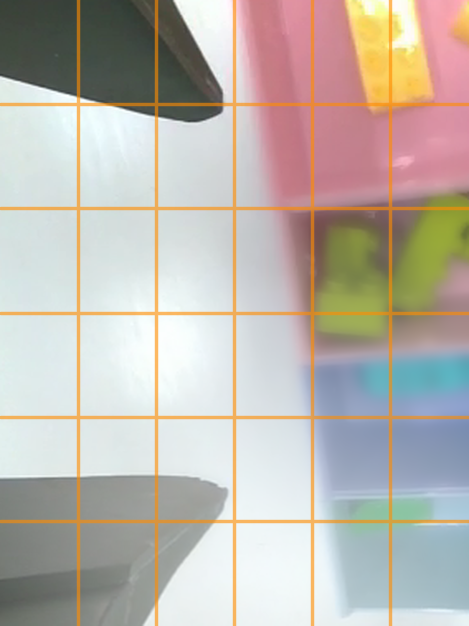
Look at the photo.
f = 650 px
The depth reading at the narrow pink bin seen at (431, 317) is 32.3 cm.
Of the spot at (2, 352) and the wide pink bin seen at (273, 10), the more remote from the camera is the spot at (2, 352).
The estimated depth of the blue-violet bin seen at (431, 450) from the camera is 34.7 cm.
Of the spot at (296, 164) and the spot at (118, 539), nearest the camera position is the spot at (118, 539).
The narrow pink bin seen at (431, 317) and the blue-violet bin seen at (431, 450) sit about 7.6 cm from each other.
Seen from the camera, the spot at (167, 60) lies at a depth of 10.8 cm.
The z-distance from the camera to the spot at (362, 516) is 37.3 cm.
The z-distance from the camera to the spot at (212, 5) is 33.0 cm.
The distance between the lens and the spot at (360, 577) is 37.5 cm.
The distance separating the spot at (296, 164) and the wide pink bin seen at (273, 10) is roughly 7.3 cm.
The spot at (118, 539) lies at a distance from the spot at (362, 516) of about 30.5 cm.
